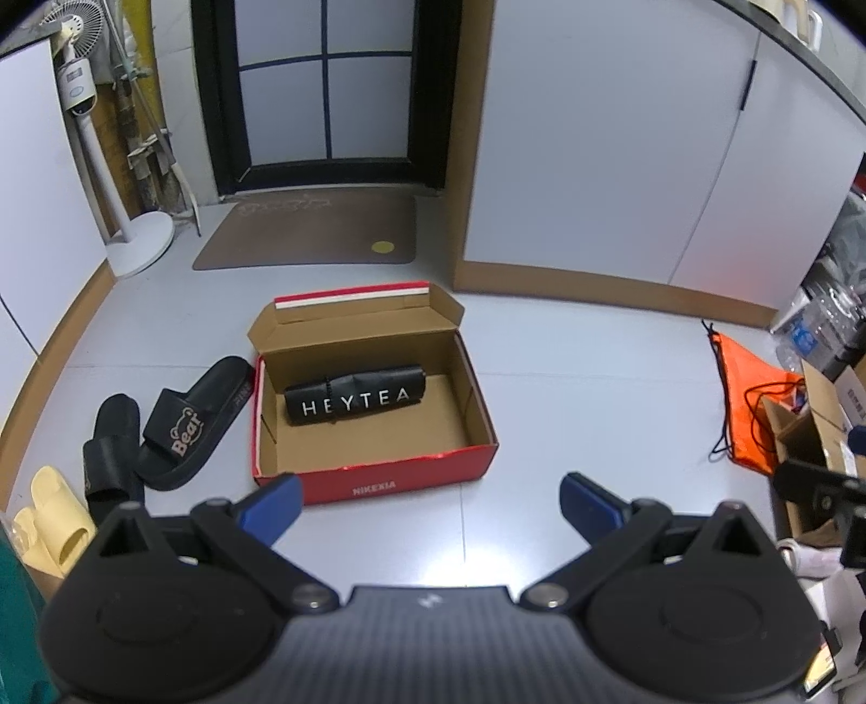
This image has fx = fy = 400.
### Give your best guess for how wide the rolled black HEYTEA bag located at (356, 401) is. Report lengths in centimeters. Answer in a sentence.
The real width of the rolled black HEYTEA bag located at (356, 401) is roughly 6.2 centimeters.

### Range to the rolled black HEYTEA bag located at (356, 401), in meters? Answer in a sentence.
In camera coordinates, the rolled black HEYTEA bag located at (356, 401) has a depth of 0.564 meters.

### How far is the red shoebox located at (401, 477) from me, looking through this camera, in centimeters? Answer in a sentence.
The red shoebox located at (401, 477) sits 47.7 centimeters from the camera.

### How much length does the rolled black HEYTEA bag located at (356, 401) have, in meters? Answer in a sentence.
The real-world length of the rolled black HEYTEA bag located at (356, 401) comes to approximately 0.207 meters.

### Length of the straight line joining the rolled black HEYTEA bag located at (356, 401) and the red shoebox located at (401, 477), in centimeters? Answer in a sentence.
Measured point to point, the rolled black HEYTEA bag located at (356, 401) and the red shoebox located at (401, 477) are 14.2 centimeters apart.

